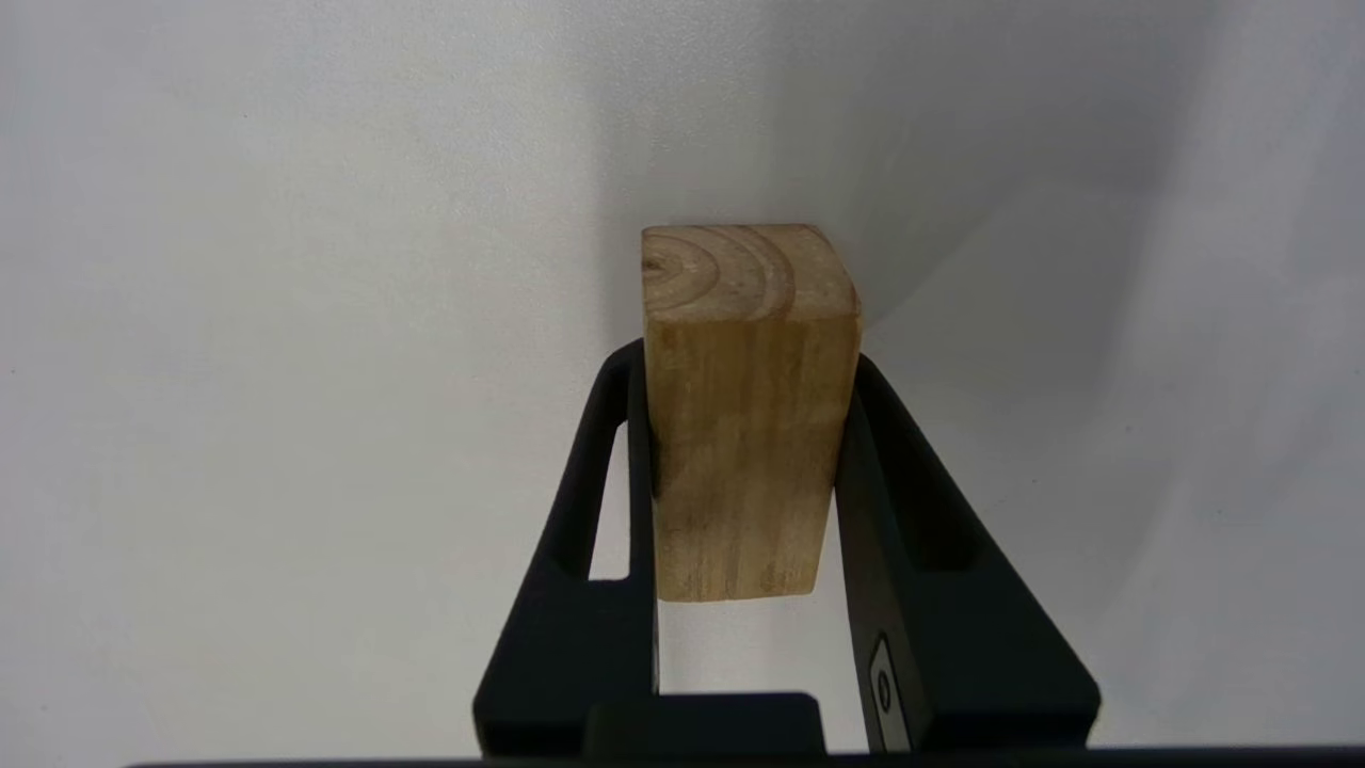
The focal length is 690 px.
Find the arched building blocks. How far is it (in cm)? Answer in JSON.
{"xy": [747, 416], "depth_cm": 9.6}
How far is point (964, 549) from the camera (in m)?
0.079
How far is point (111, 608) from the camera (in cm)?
21.7
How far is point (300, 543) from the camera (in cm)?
18.2
